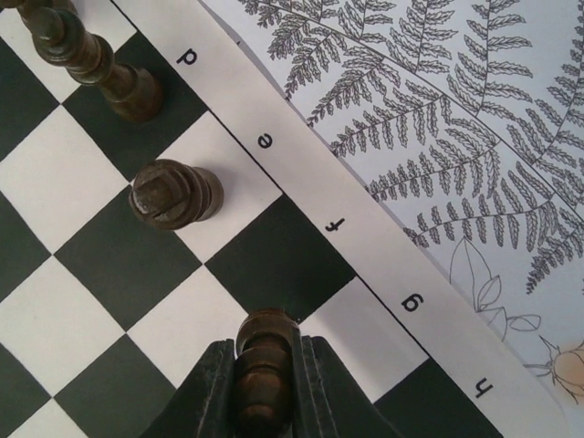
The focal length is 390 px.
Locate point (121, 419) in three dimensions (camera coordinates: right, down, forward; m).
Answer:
(-0.061, 0.071, 0.134)

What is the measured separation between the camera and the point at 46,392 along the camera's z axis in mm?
132

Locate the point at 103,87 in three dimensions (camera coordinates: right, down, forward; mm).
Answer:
(-54, -38, 108)

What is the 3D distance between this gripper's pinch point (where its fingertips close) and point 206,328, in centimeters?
4.5

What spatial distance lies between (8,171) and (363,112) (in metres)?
0.124

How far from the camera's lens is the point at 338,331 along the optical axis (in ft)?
0.443

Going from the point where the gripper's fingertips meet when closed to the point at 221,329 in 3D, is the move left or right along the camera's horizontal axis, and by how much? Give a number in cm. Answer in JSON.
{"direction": "left", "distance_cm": 1.9}

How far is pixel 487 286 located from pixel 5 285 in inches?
6.61

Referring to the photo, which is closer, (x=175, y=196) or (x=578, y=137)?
(x=175, y=196)

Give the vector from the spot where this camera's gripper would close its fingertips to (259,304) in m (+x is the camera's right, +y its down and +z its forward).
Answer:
(-0.006, -0.006, 0.039)

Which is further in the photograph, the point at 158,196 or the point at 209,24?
the point at 209,24

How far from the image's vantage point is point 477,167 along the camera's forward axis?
135mm

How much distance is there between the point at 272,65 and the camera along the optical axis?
0.432 ft

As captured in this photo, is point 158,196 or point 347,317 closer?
point 158,196

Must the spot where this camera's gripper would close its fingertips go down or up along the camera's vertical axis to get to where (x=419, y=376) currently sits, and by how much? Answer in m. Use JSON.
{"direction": "down", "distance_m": 0.019}

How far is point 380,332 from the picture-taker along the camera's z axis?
0.135 m

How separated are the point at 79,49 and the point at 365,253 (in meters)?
0.101

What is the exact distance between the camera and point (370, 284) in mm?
135

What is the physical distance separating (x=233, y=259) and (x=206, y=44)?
0.073 m

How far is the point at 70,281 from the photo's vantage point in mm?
131

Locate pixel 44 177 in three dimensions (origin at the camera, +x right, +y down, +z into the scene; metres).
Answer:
(-0.086, -0.014, 0.129)

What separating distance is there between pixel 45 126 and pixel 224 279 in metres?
0.082

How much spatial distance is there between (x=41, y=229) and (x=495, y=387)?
0.166 meters

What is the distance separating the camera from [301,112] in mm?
132

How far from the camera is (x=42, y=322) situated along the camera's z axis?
0.430 feet
